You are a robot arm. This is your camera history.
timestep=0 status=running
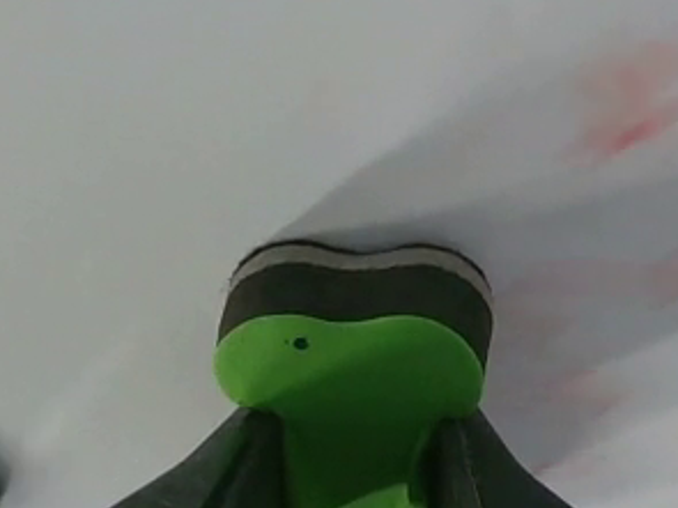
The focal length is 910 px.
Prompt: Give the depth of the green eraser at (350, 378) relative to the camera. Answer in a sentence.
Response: Along the camera's viewing axis, the green eraser at (350, 378) is 12.1 centimetres out.

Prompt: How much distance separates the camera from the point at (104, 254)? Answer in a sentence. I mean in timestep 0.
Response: The depth of the point at (104, 254) is 13.4 centimetres.

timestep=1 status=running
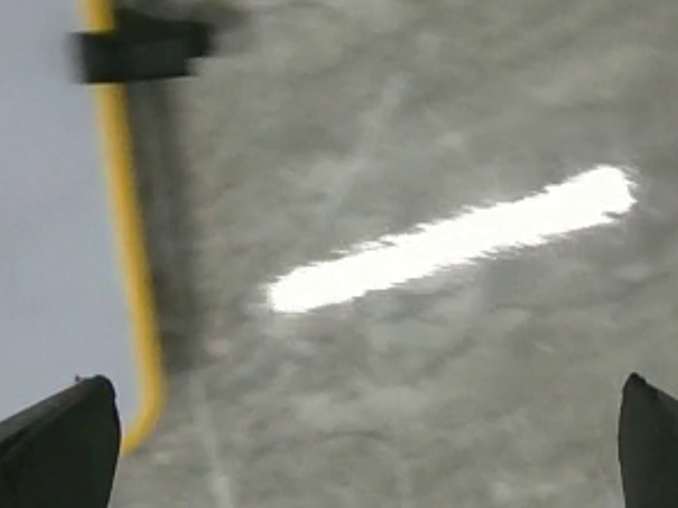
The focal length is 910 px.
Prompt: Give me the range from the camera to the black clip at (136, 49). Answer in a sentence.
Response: From the viewpoint of this photo, the black clip at (136, 49) is 24.2 centimetres away.

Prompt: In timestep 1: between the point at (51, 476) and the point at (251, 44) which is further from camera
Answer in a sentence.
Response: Of the point at (51, 476) and the point at (251, 44), the more distant from the viewpoint is the point at (251, 44).

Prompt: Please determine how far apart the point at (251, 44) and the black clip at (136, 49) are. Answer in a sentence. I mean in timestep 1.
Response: The distance of the point at (251, 44) from the black clip at (136, 49) is about 3.2 centimetres.

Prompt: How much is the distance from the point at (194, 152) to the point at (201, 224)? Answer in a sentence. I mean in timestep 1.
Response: The distance separating the point at (194, 152) and the point at (201, 224) is roughly 2.4 centimetres.

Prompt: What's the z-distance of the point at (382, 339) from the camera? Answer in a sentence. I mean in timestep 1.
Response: Along the camera's viewing axis, the point at (382, 339) is 28.1 centimetres out.

